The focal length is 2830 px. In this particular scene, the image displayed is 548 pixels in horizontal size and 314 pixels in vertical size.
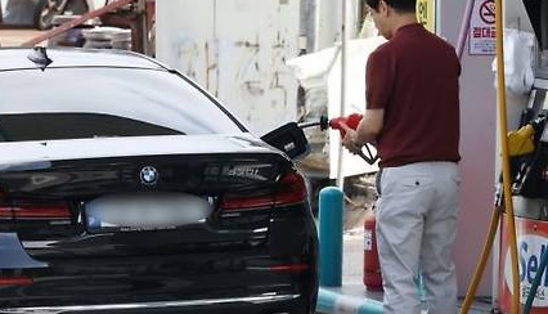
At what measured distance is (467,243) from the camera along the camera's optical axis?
14461mm

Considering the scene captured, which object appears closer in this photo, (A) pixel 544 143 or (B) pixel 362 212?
(A) pixel 544 143

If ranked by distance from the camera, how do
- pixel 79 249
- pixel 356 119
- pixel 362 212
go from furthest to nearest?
pixel 362 212
pixel 356 119
pixel 79 249

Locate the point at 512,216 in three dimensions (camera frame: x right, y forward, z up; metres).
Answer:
(1.06, 12.52, -0.26)

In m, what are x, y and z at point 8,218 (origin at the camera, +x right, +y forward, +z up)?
(-1.00, 10.73, -0.23)

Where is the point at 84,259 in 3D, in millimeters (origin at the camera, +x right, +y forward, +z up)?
(-723, 10816, -390)

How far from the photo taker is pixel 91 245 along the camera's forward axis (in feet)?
35.6

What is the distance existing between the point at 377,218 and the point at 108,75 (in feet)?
4.75

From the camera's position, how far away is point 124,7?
104 ft

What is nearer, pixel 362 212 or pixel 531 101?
pixel 531 101

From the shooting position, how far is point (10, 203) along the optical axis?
10763mm

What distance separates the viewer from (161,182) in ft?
36.3

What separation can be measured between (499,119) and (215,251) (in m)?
2.02

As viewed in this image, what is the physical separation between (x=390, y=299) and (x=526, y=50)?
1677mm

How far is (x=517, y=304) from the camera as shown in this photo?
1251cm

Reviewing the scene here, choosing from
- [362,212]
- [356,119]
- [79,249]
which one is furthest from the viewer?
[362,212]

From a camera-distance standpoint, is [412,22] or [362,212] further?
[362,212]

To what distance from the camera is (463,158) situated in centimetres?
1432

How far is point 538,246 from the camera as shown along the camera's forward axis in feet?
42.8

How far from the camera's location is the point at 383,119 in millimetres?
12149

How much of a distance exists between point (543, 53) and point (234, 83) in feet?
39.2

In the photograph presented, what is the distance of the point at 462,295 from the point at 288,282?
10.3 ft

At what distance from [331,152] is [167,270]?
42.2 feet
